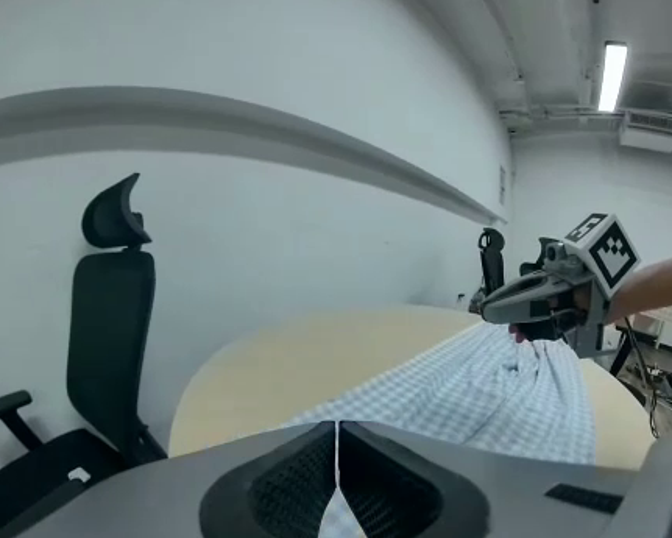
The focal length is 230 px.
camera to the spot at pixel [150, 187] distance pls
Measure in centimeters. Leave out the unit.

68.3

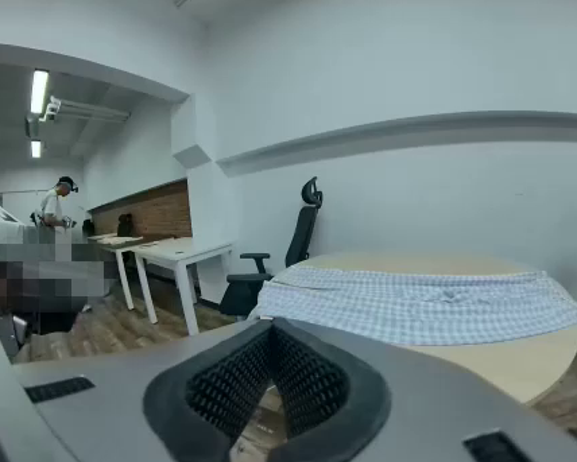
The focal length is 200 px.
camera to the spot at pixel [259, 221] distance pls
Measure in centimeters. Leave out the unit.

177.7

